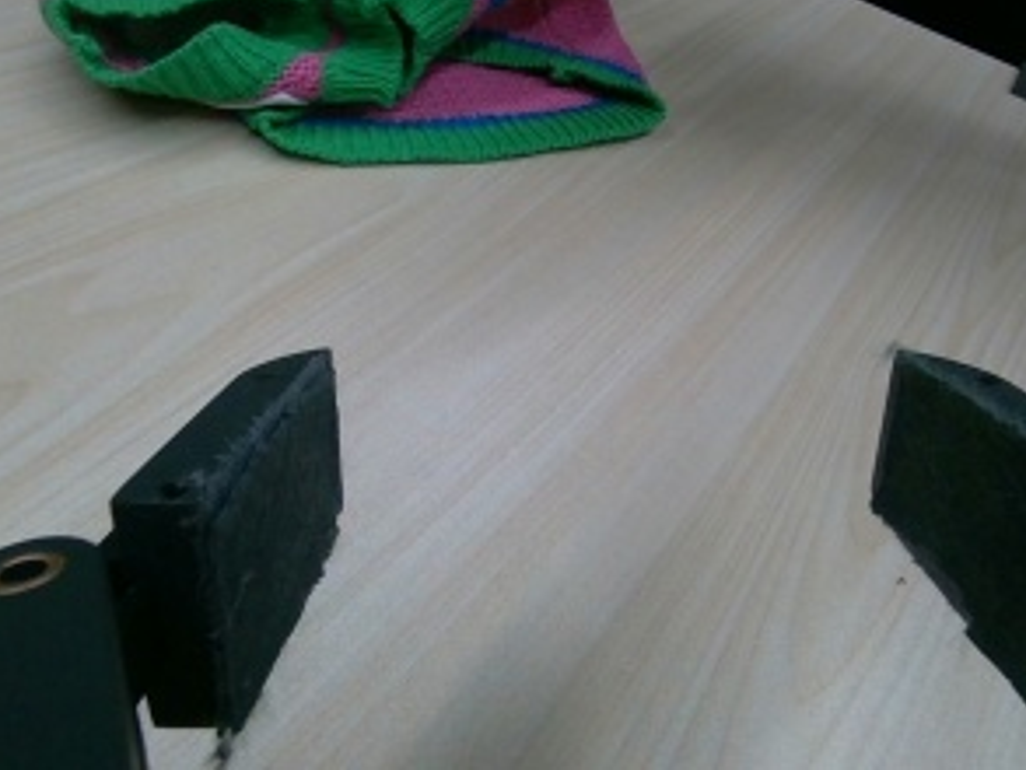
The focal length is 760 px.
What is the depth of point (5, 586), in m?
0.061
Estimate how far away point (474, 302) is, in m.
0.211
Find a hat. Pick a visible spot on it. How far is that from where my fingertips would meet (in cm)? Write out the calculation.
Where the fingertips would meet: at (607, 401), depth ≈ 11.4 cm
Hat: at (362, 36), depth ≈ 24.4 cm
Ahead = object depth - fingertip depth = 24.4 - 11.4 = 13.0 cm
Right of the fingertips ≈ -6.8 cm
Down from the fingertips ≈ -10.8 cm
Total distance = √(ahead² + right² + down²) = √(13.0² + (-6.8)² + (-10.8)²) = 18.2 cm
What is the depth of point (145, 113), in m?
0.239
